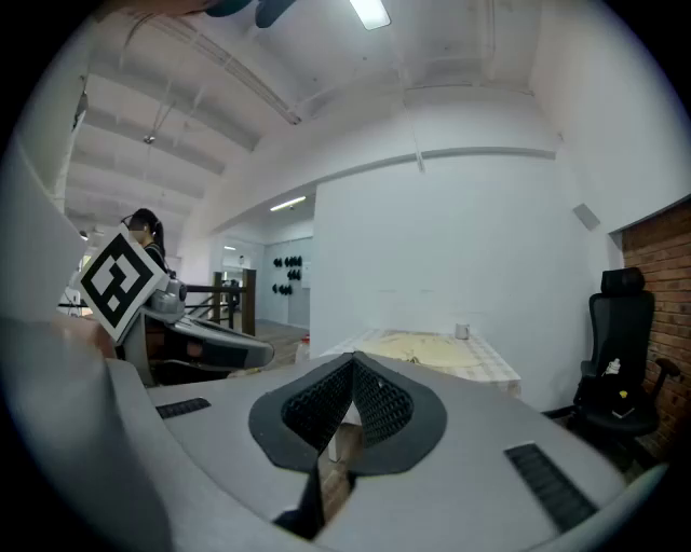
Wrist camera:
Input: Estimate how far from the lens point column 403, row 356 is. A rough figure will do.
Output: Around 67 cm
Input: Find the depth of point column 256, row 156. A rough figure will do.
Output: Around 226 cm
Input: Point column 269, row 411 is how far from the camera? A rough figure will do.
Output: Around 5 cm
Input: Quick one: depth of point column 350, row 295? A rough figure will do.
Output: Around 130 cm
Input: I need the actual distance from point column 350, row 295 to point column 209, row 359, not the on-screen one. A rough figure will do.
Output: Around 121 cm
